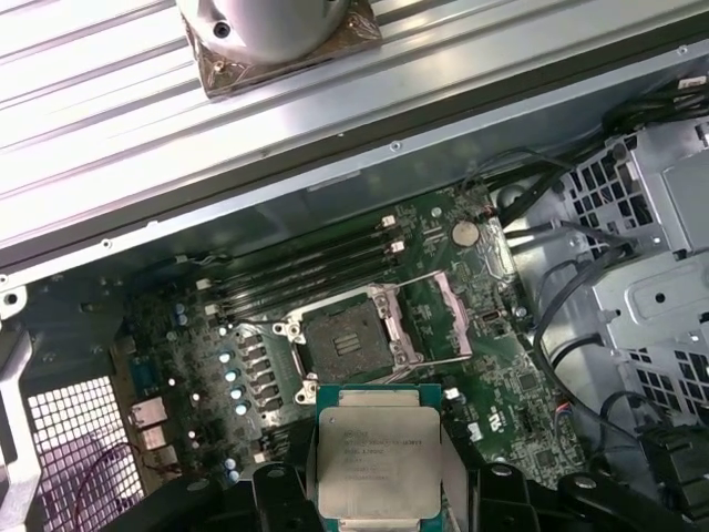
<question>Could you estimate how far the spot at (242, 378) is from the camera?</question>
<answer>33.8 centimeters</answer>
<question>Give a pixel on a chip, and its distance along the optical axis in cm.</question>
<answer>(378, 466), 15.2 centimeters</answer>
